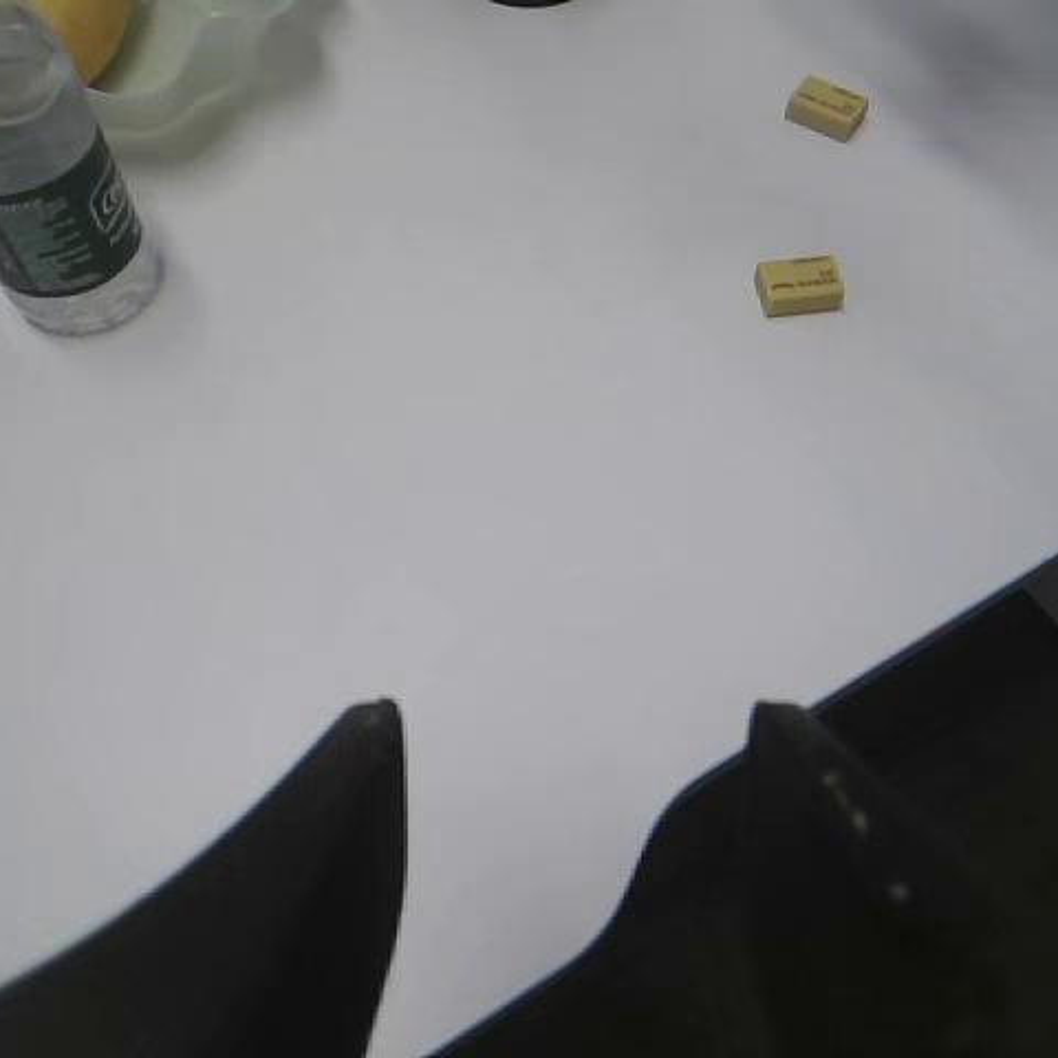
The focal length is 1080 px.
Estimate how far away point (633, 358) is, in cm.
43.3
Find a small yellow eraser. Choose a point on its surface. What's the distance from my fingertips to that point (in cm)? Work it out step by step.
Where the fingertips would meet: pixel (571, 809), depth ~ 12.0 cm
Small yellow eraser: pixel (827, 109), depth ~ 49.9 cm
Ahead = object depth - fingertip depth = 49.9 - 12.0 = 37.9 cm
Right of the fingertips ~ 12.6 cm
Down from the fingertips ~ -20.9 cm
Total distance = sqrt(ahead**2 + right**2 + down**2) = sqrt(37.9**2 + 12.6**2 + (-20.9)**2) = 45.1 cm
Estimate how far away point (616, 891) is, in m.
0.323
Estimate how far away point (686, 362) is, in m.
0.431
